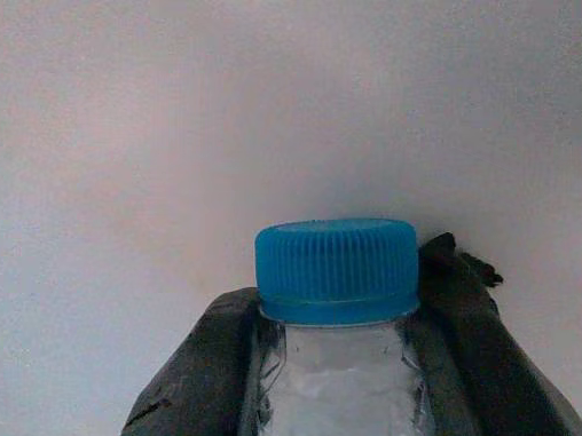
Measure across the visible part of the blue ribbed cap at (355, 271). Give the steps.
Actual size ≈ 2.9 cm
Edge pixels: (255, 276), (418, 269)
Size in pixels = √((418 − 255)² + (276 − 269)²) = 163 px
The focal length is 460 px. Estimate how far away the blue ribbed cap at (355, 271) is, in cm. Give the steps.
Distance = focal length × actual size ÷ size in pixels = 460 × 2.9 ÷ 163 = 8.2 cm
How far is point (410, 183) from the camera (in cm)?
9.5
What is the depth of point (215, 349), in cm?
7.2
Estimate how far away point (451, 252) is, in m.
0.089
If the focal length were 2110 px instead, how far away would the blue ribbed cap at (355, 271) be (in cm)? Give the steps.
Distance = focal length × actual size ÷ size in pixels = 2110 × 2.9 ÷ 163 = 37.5 cm
